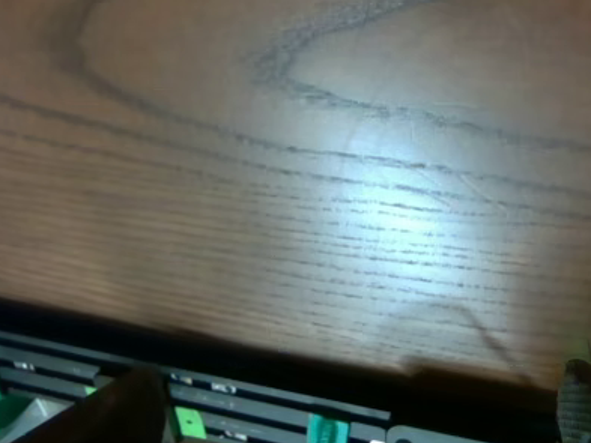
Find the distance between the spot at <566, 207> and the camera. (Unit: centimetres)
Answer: I'd say 18.0 centimetres.
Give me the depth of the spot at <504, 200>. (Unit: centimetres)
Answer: 18.7 centimetres or so.
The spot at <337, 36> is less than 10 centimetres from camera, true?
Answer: No.
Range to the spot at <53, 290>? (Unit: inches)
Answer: Close to 12.2 inches.
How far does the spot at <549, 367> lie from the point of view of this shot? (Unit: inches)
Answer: Maybe 8.6 inches.
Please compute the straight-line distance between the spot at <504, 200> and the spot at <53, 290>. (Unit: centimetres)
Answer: They're about 26.3 centimetres apart.
